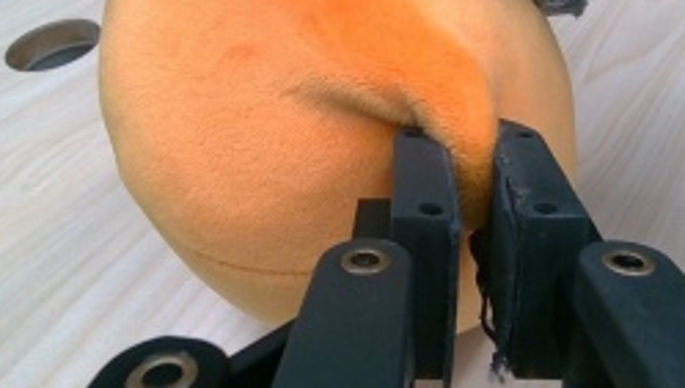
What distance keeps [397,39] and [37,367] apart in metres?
0.17

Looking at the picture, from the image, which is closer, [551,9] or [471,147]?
[471,147]

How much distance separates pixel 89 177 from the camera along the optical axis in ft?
0.85

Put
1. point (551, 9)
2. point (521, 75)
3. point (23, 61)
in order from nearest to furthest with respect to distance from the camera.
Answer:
point (521, 75)
point (551, 9)
point (23, 61)

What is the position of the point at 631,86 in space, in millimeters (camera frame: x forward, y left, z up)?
(259, -133, 49)

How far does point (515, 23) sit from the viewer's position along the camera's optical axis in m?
0.11

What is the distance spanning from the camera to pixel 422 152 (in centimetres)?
9.3

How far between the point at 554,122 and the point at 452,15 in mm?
41

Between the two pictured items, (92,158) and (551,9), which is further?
(92,158)

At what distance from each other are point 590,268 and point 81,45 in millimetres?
341

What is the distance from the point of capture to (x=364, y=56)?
0.10m

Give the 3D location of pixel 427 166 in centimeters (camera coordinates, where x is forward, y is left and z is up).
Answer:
(8.9, -1.3, 0.4)

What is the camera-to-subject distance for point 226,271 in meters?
0.12

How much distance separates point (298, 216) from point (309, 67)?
27mm

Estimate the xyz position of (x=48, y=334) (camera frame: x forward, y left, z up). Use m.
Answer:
(0.211, 0.095, -0.045)

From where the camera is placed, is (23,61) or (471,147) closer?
(471,147)

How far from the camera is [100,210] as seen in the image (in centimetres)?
24.7

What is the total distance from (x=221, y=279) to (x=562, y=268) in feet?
0.25

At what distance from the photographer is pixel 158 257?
228 millimetres

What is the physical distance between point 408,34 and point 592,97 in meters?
0.19

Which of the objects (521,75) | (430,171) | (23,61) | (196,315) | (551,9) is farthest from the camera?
(23,61)

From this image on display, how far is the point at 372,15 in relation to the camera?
0.312 ft

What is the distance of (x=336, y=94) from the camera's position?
3.86 inches
